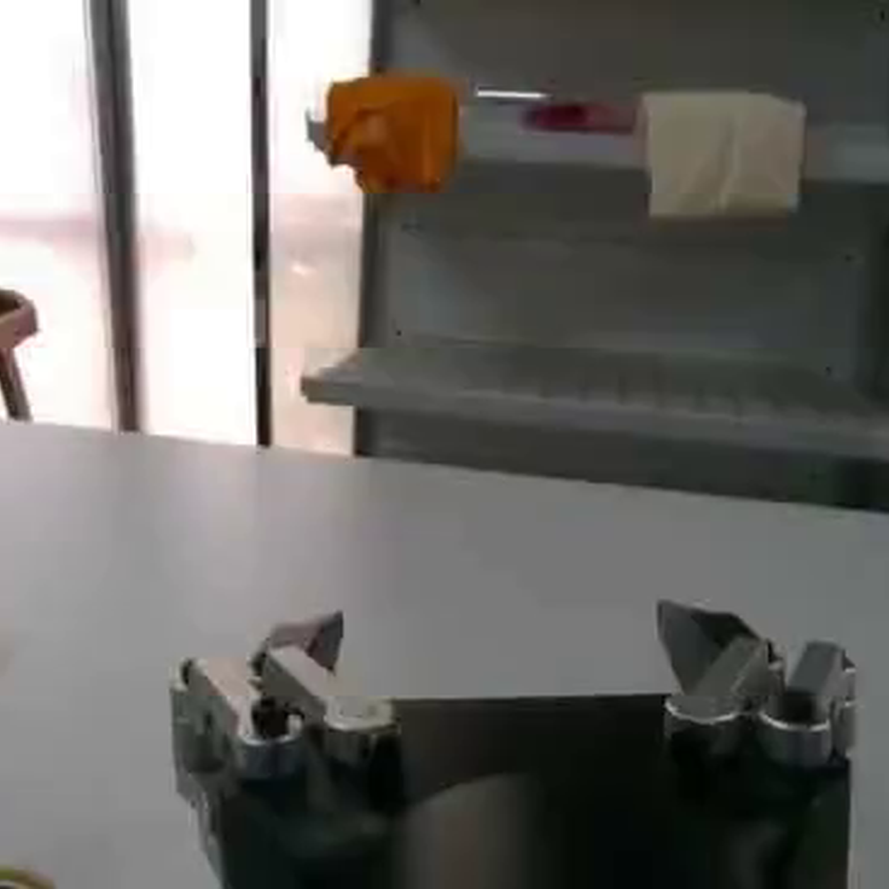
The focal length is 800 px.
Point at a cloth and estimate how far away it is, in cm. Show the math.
Position in the image: (723, 136)
Edge pixels: (648, 154), (803, 154)
Apparent span = 803 - 648 = 155 px
True span ≈ 19.5 cm
Distance from the camera = focal length × true span / apparent span = 800 × 19.5 / 155 = 100.6 cm
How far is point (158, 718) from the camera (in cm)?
30.8
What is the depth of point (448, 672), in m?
0.351
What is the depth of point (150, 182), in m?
1.813
